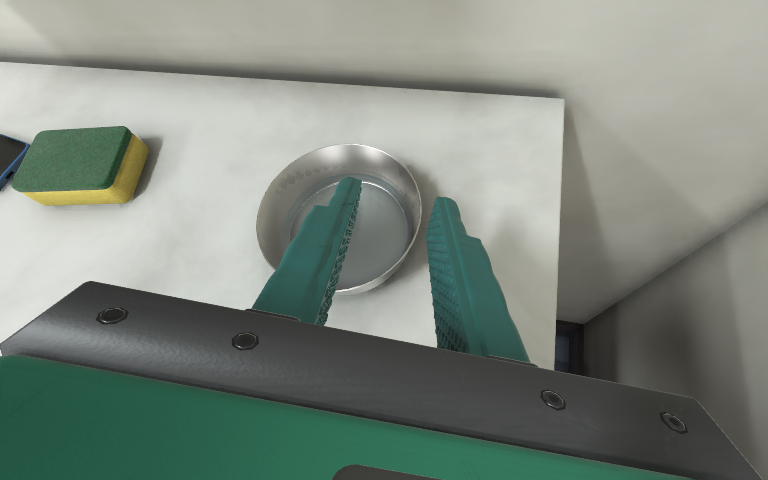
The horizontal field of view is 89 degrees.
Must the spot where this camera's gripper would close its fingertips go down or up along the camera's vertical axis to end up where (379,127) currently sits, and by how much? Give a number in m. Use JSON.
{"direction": "up", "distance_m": 0.086}

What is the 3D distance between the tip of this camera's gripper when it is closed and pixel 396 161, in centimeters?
9.2

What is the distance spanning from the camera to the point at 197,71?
435 mm

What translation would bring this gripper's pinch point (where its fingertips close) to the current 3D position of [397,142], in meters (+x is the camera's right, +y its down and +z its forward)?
(0.006, -0.070, 0.139)

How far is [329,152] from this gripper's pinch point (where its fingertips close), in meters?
0.122

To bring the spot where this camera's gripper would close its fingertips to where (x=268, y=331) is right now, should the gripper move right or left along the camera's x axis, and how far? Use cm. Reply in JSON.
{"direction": "left", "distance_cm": 2.8}

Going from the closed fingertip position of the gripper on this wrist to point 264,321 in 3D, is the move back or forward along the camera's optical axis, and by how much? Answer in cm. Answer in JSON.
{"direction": "back", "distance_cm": 13.1}

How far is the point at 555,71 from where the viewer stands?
0.338 m

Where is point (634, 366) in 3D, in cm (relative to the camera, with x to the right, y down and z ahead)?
(43.6, 22.0, 67.7)

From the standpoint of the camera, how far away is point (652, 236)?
21.32 inches

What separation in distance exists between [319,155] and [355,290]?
11.4 cm

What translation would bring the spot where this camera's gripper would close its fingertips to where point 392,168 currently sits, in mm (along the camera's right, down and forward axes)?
(1, -38, 91)

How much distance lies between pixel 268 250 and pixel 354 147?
102 mm

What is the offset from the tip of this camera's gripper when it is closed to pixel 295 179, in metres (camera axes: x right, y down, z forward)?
(-0.076, -0.031, 0.102)

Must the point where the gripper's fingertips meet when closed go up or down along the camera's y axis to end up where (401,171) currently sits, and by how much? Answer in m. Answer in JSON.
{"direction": "up", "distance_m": 0.034}

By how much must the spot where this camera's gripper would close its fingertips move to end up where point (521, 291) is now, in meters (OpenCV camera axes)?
(0.092, 0.054, 0.070)

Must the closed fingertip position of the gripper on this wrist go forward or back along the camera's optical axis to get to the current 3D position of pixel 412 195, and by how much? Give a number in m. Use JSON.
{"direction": "forward", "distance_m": 0.080}

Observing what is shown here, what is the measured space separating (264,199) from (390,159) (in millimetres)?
99

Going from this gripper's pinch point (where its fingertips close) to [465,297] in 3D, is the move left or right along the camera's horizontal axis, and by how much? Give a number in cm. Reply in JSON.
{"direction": "right", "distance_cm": 1.9}

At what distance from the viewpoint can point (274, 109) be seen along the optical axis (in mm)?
383
